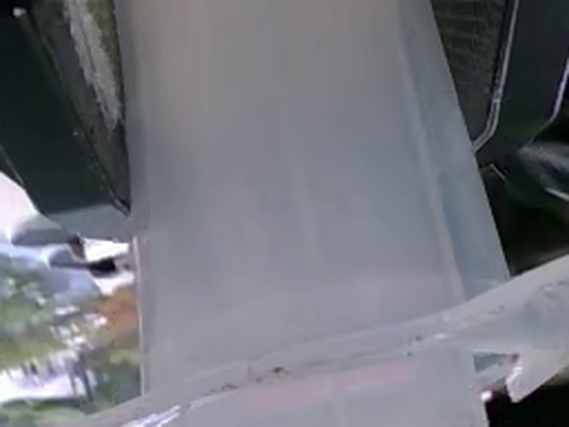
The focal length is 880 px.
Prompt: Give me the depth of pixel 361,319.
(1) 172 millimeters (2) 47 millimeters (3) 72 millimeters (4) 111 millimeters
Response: (3) 72 millimeters

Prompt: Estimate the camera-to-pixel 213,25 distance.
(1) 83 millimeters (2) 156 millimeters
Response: (1) 83 millimeters

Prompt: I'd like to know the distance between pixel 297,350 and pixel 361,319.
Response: 6 millimeters

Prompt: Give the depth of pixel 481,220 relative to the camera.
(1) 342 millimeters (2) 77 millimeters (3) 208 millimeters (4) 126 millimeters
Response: (2) 77 millimeters

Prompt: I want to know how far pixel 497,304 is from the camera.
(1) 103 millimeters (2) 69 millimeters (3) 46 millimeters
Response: (2) 69 millimeters

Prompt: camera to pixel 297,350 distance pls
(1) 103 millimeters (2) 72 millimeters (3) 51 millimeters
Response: (2) 72 millimeters

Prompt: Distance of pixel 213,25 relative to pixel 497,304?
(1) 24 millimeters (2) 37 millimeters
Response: (2) 37 millimeters

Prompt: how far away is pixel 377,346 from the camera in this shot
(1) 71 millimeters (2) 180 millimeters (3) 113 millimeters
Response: (1) 71 millimeters

